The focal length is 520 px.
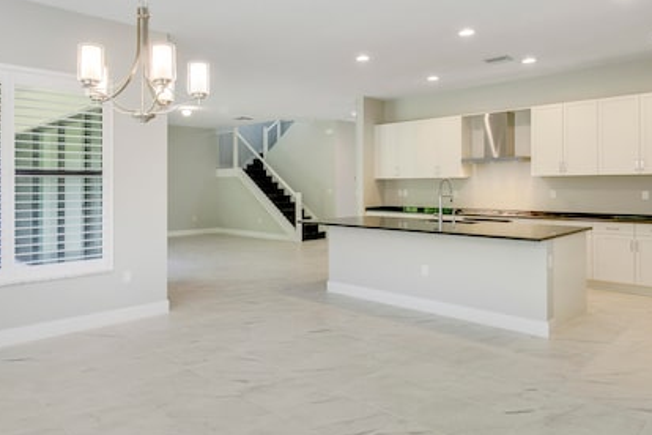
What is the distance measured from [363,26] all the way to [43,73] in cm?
305

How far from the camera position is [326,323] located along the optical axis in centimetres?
510

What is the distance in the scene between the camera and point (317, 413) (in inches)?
123

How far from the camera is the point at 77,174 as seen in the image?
4.53m

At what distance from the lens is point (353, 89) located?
8.45 metres

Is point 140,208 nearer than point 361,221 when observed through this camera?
Yes

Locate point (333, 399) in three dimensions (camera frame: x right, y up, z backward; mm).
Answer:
(29, -1128, -3340)

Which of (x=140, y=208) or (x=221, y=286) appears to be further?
(x=221, y=286)

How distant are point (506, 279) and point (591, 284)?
256cm

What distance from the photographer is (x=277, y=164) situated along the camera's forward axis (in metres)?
13.9

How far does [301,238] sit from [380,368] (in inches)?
319

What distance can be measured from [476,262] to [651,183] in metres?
3.27

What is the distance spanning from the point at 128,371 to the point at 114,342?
28.2 inches

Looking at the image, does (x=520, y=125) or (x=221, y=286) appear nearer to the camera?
(x=221, y=286)

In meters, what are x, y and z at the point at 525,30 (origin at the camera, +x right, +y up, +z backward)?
(2.00, 1.91, -5.45)

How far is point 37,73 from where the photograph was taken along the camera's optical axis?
13.7 ft

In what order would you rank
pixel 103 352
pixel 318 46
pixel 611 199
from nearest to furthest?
pixel 103 352
pixel 318 46
pixel 611 199

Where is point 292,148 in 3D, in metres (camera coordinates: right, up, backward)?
(-0.93, 1.83, -13.67)

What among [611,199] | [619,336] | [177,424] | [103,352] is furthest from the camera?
[611,199]

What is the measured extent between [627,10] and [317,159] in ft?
28.5

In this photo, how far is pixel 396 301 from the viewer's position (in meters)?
5.95

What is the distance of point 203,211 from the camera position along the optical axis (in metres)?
13.5

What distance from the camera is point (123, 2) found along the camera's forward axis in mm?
4208
